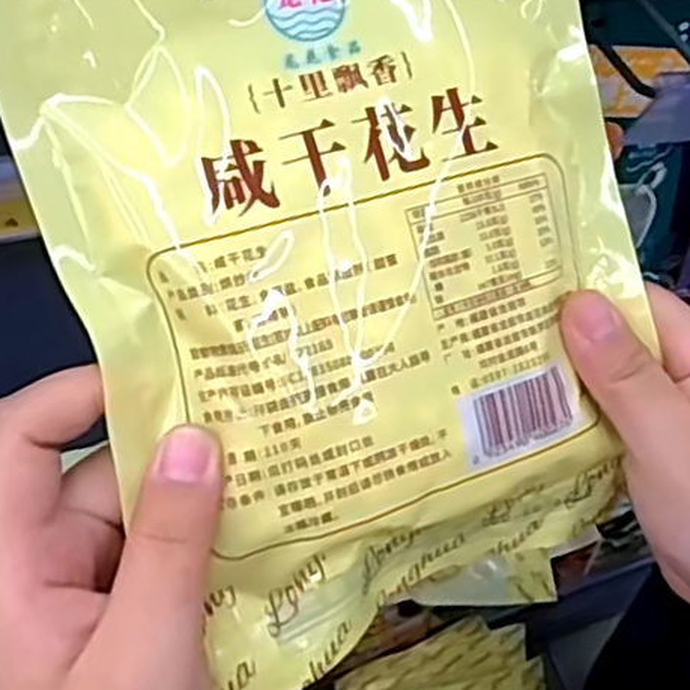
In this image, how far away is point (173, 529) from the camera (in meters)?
0.24

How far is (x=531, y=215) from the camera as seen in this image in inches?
10.27

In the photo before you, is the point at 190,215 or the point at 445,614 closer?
the point at 190,215

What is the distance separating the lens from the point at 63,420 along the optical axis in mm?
239

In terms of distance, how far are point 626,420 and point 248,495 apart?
11.1cm

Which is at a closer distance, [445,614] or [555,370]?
[555,370]

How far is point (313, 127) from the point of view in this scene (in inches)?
9.73

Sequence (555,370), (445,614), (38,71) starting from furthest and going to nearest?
(445,614) → (555,370) → (38,71)

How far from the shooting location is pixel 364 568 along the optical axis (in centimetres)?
27.4

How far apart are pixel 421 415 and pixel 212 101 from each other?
0.343 feet

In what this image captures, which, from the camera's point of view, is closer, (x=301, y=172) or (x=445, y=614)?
(x=301, y=172)

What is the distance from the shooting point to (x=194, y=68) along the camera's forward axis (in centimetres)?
24.4

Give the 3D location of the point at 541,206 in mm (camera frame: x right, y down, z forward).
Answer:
(59, -42, 263)

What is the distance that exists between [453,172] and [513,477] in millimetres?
92

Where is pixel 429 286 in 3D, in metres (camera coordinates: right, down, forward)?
(0.024, -0.017, 0.252)

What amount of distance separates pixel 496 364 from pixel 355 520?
5.8 centimetres

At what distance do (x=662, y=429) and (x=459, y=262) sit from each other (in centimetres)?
7.8

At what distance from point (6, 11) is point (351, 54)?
9.0 cm

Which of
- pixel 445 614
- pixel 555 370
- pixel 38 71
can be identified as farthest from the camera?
pixel 445 614

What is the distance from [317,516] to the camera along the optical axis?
254mm

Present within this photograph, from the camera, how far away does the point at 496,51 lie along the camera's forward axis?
260mm

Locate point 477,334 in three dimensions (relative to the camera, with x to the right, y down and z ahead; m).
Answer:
(0.038, -0.003, 0.258)

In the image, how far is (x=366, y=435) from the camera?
9.88 inches
